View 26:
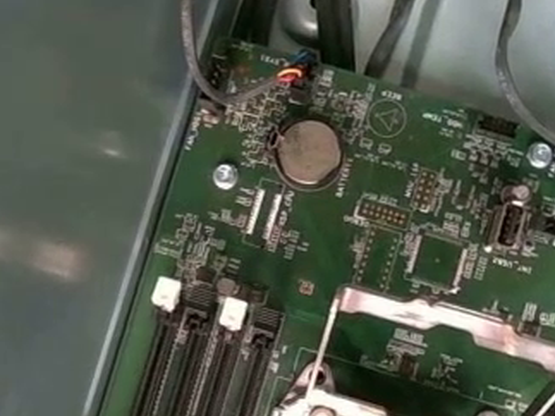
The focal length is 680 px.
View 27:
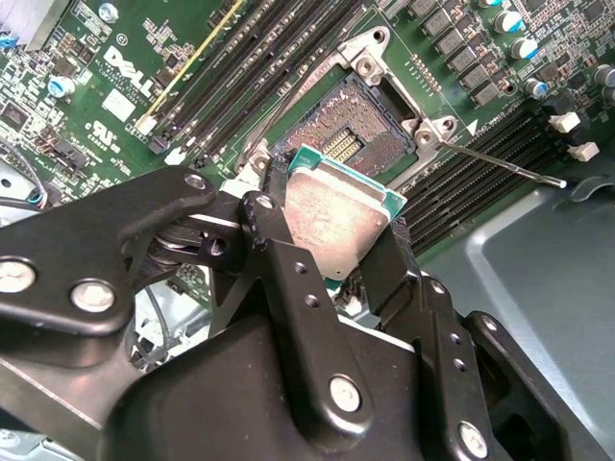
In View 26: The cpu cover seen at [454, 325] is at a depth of 21 centimetres.
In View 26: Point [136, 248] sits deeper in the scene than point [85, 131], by 6 centimetres.
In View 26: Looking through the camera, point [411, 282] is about 21 centimetres away.
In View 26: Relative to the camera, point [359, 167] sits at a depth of 22 centimetres.
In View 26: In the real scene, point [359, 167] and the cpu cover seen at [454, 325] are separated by 6 centimetres, point to point.
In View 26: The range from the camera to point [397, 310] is 21 centimetres.
